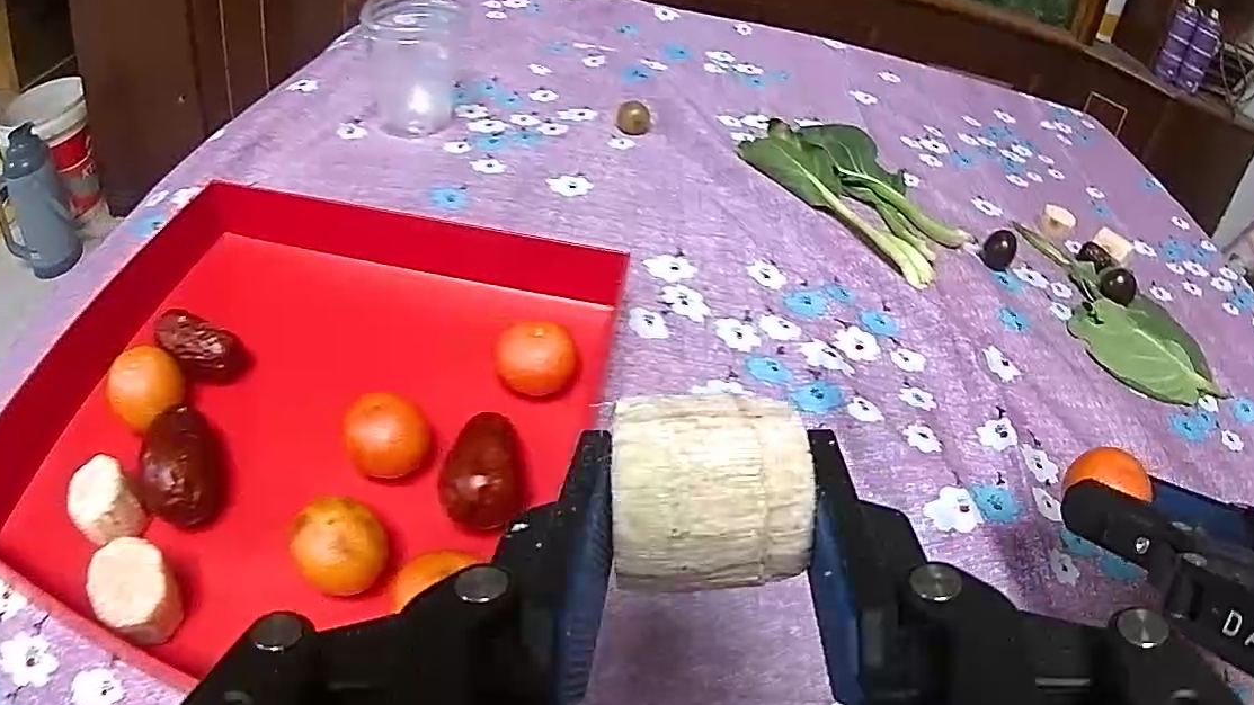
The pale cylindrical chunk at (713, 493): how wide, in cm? 3.0
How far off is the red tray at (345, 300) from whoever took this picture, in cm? 29.5
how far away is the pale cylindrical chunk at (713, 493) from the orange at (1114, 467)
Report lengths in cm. 17.4
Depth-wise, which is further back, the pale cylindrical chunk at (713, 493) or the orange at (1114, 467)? orange
